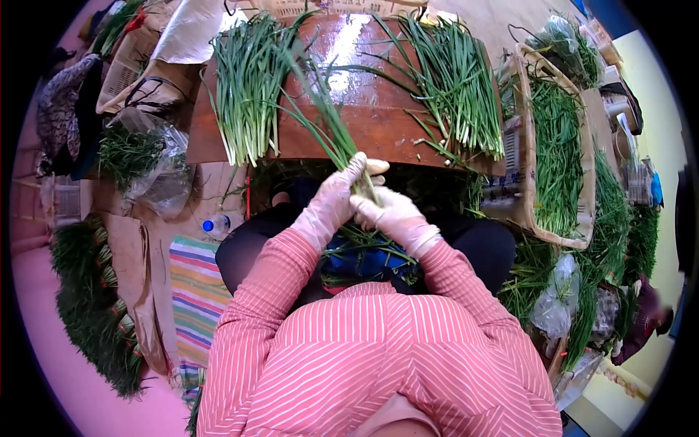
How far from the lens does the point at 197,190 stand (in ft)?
2.52

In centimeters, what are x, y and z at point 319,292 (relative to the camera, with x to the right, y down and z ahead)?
(-6.4, 13.6, 41.6)

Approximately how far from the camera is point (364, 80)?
41.0 cm

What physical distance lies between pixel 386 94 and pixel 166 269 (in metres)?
1.15

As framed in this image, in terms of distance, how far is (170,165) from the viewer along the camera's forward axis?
1.935ft

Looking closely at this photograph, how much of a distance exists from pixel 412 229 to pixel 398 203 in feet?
0.15

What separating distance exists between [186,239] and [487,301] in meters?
1.03

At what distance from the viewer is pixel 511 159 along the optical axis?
541mm

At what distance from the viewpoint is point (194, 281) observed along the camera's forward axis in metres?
0.83

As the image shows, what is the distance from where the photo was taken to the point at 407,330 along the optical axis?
20.3cm

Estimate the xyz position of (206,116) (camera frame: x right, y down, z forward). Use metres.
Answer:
(-0.340, -0.244, 0.396)

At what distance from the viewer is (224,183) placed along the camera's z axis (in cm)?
76.3

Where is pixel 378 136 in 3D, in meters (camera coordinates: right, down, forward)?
(0.053, -0.171, 0.424)

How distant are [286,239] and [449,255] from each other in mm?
230

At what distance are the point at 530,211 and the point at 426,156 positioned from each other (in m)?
0.32

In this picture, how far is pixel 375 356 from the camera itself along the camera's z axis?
18.1 centimetres

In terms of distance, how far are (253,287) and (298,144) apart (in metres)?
0.29

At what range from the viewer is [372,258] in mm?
655
